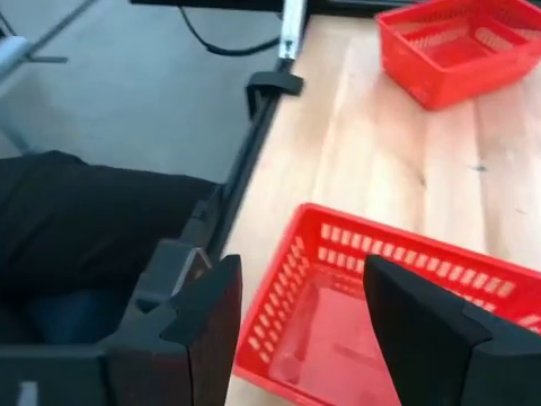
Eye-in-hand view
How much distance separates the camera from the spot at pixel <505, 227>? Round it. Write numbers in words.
Eleven inches.
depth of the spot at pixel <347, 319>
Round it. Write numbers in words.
Ten inches.
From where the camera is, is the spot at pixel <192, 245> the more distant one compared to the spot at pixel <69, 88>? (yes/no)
No.
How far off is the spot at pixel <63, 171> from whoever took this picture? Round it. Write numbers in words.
Twenty-three inches.
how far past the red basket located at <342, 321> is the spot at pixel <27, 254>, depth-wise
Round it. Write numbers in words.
Eleven inches.
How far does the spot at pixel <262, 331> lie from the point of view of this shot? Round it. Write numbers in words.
Eight inches.
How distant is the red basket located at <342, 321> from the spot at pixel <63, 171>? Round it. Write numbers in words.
Twenty inches.
